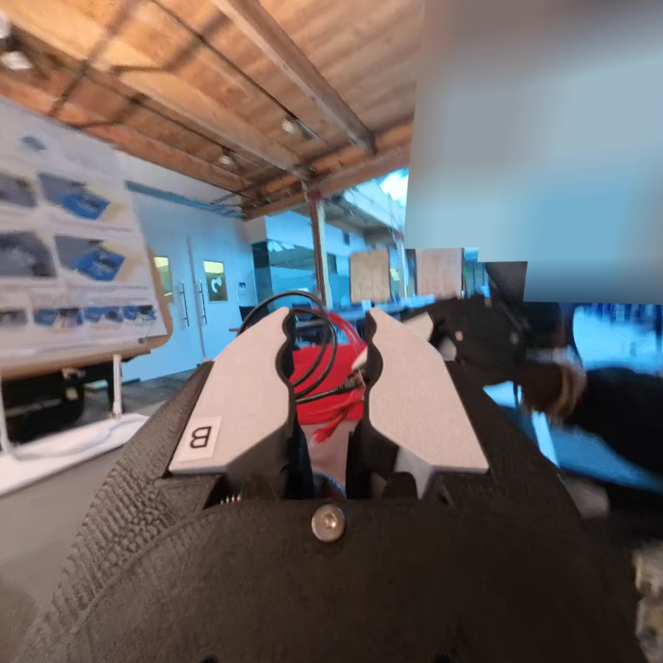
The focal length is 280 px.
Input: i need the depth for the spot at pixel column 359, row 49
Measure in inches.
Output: 110.9 inches.
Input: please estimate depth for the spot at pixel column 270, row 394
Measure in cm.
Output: It's about 8.0 centimetres away.
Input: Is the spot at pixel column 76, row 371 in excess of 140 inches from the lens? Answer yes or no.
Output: No.
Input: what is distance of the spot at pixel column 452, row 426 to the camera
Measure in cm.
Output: It's 7.1 centimetres away.
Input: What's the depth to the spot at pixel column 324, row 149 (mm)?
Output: Its depth is about 4556 millimetres.
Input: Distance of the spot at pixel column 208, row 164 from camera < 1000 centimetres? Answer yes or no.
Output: Yes.
